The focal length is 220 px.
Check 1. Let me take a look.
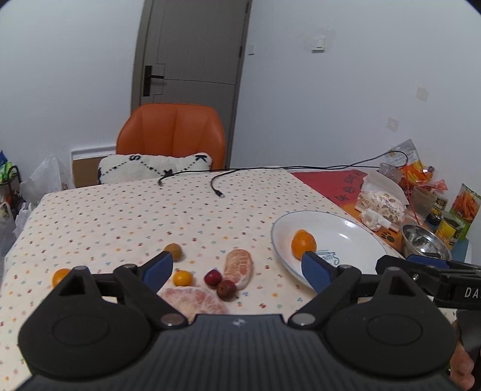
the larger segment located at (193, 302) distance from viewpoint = 231 millimetres.
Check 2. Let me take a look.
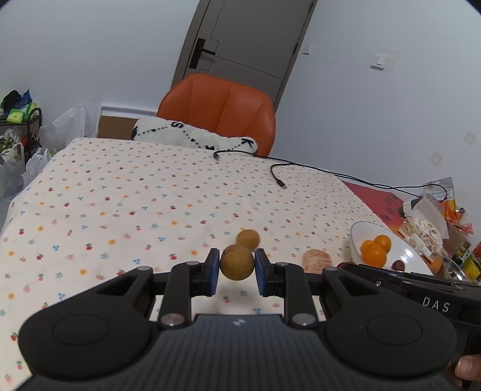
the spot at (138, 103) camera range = 1375 millimetres.
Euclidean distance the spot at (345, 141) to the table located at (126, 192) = 1214 millimetres.
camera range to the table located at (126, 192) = 275 millimetres.
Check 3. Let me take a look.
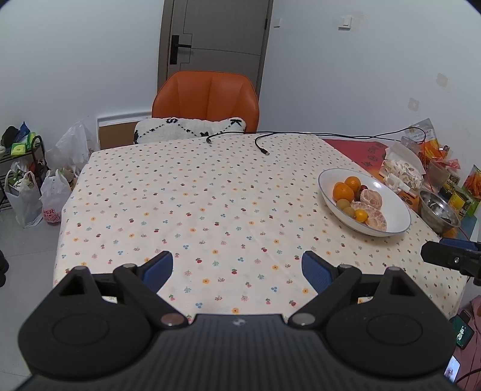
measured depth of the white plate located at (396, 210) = 378 millimetres.
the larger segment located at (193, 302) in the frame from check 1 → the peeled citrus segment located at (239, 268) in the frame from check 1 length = 81 millimetres.
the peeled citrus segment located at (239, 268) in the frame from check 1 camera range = 287 millimetres.
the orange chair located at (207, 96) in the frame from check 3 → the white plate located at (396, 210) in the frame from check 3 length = 895 millimetres.
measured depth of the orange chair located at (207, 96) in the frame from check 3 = 950 millimetres.
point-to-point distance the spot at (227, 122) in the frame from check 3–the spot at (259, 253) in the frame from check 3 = 743 millimetres.
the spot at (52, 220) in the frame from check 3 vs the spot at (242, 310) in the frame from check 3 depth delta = 860 millimetres.
